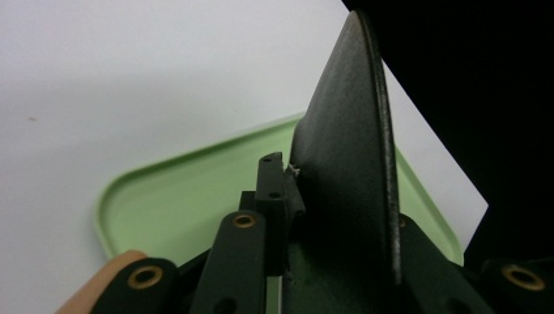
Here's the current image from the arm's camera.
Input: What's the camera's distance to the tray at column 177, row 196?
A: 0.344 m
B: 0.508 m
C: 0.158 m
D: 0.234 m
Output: D: 0.234 m
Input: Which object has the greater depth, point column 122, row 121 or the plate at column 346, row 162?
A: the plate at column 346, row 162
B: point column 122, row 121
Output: B: point column 122, row 121
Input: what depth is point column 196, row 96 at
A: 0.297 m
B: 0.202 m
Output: A: 0.297 m
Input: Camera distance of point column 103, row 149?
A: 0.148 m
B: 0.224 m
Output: B: 0.224 m
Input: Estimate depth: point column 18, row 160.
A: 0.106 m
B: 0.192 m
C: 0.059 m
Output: B: 0.192 m
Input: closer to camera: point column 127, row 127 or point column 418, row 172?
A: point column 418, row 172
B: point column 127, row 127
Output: B: point column 127, row 127
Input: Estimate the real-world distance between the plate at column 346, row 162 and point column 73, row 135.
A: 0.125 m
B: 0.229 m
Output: B: 0.229 m
